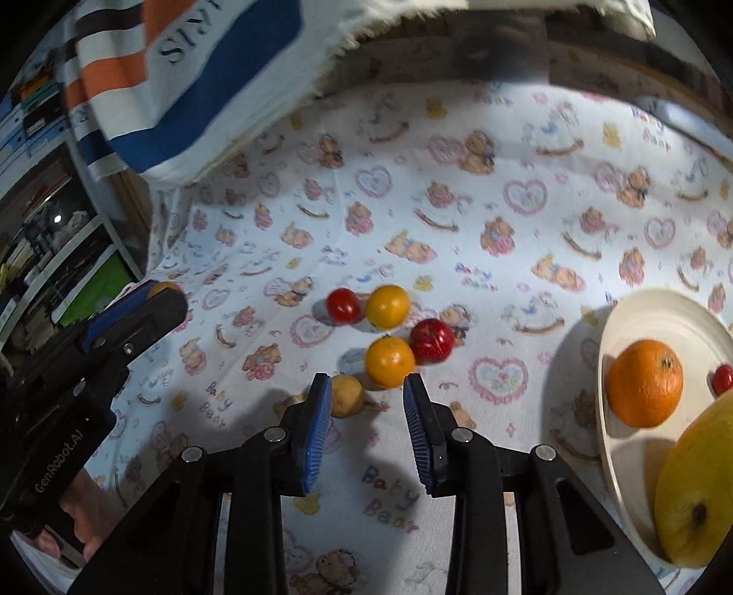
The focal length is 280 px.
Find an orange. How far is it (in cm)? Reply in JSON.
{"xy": [388, 360], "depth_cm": 14.4}
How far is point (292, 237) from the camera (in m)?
0.301
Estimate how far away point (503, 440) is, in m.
0.120
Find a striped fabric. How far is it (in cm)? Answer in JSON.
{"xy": [220, 91], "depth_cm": 15.9}
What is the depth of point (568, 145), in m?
0.132
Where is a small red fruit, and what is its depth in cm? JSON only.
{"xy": [431, 338], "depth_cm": 15.3}
